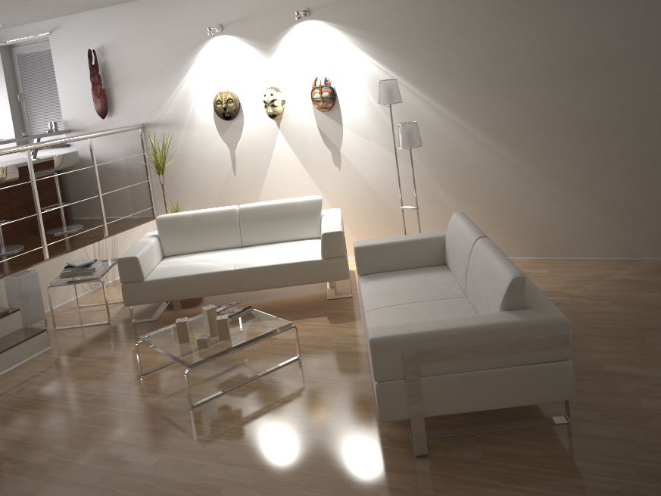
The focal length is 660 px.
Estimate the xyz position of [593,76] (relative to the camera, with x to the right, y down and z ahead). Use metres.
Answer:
(2.07, -1.34, 5.11)

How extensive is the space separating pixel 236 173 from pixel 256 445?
3.75 m

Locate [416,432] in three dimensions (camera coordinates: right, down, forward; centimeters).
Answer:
(39, 82, 317)

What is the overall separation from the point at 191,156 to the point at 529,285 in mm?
4402

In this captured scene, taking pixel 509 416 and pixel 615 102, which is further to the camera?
pixel 615 102

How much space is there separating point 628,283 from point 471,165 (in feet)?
5.09

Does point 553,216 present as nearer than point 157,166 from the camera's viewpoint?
Yes

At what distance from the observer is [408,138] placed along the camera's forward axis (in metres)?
5.19

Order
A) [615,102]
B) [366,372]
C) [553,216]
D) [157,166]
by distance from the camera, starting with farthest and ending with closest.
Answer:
[157,166], [553,216], [615,102], [366,372]

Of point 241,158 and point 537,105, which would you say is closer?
point 537,105

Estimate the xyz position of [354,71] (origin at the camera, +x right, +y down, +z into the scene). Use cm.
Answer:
(22, -160, 590)

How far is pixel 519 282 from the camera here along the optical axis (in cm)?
316

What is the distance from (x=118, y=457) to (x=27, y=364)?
1.75m

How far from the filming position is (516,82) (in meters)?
5.36

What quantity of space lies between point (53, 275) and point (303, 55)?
3.05 metres

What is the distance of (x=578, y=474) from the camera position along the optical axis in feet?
9.69

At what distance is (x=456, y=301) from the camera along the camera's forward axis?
3.90 m

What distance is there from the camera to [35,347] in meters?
5.03

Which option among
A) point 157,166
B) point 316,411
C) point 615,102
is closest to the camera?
point 316,411

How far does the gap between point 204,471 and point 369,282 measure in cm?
164

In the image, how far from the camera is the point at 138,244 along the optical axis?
554 cm

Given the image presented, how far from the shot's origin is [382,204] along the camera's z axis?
617 cm

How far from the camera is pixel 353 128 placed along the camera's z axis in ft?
19.9
